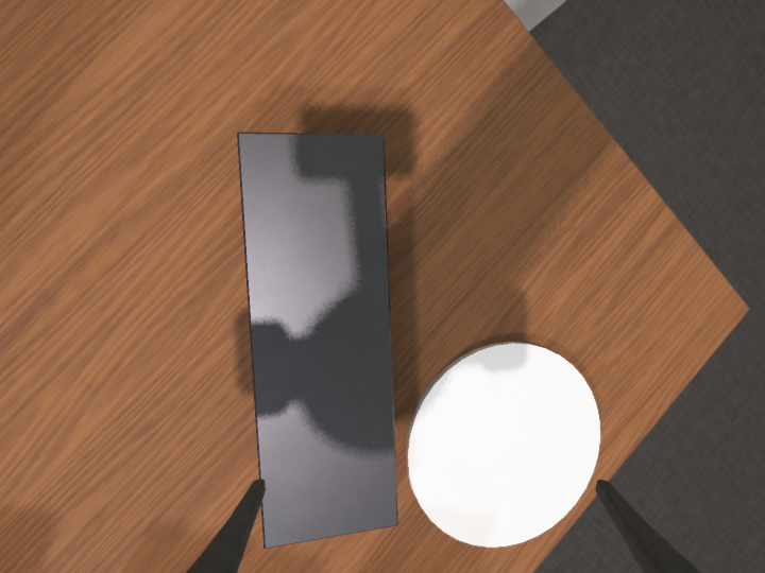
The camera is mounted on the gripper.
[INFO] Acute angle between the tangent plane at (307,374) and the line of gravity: 90°
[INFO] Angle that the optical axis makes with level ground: 76°
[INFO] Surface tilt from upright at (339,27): 90°
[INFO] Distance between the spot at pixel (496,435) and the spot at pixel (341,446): 8.1 cm
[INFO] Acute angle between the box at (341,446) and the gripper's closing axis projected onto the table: 88°
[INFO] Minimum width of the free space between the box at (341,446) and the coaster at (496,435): 1.0 cm
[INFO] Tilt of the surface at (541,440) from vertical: 90°
